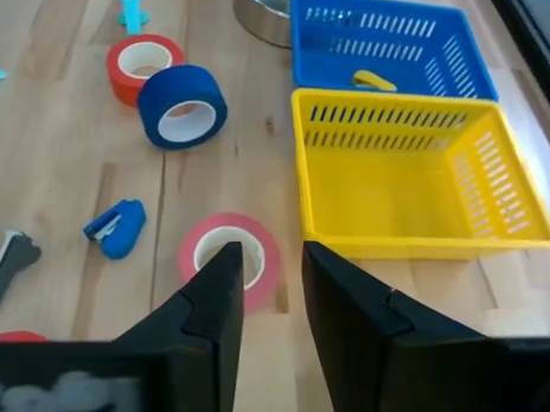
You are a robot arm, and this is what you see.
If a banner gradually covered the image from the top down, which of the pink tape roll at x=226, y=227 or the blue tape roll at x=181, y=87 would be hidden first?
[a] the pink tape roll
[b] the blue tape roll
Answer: [b]
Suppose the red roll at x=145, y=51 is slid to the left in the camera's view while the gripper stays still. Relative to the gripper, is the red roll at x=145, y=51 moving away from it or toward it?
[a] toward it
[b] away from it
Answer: [b]
